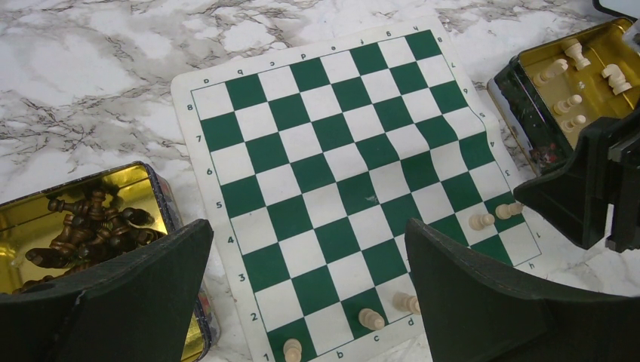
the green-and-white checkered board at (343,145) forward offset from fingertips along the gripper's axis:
7.0 inches
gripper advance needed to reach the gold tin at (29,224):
3.2 inches
